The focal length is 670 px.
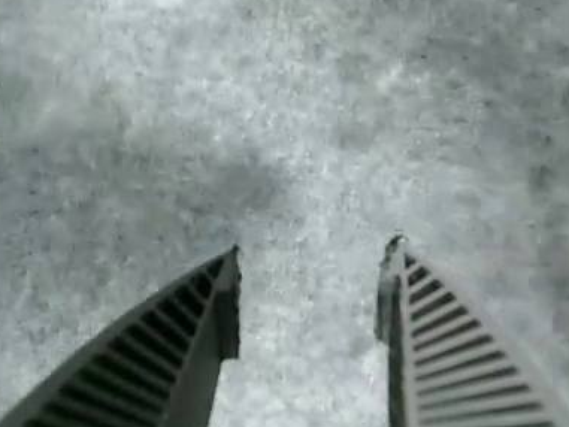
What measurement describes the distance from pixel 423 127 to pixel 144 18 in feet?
0.252

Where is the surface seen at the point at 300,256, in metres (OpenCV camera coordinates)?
(0.004, 0.010, 0.165)

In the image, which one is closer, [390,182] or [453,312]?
[453,312]

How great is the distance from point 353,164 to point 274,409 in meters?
0.062

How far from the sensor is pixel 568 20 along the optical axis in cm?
15.8

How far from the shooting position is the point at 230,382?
16.6 centimetres

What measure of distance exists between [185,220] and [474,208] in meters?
0.070

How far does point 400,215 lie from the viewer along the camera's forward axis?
163 mm

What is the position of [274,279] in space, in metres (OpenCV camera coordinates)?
(-0.003, 0.016, 0.165)

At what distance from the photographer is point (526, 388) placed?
0.088m

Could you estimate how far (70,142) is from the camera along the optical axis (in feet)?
0.574

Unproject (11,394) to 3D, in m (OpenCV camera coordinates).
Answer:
(-0.071, 0.047, 0.176)

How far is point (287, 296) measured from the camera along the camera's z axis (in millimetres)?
165

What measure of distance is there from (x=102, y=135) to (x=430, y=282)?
100mm

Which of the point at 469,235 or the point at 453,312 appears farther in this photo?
the point at 469,235

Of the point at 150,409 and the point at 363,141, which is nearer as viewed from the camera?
the point at 150,409

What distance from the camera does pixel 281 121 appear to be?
167mm

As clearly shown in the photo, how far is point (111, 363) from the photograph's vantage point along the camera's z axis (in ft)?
0.318

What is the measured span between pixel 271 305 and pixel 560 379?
6.8 cm

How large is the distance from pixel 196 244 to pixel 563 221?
8.7 centimetres

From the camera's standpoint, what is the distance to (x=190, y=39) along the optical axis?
6.72 inches
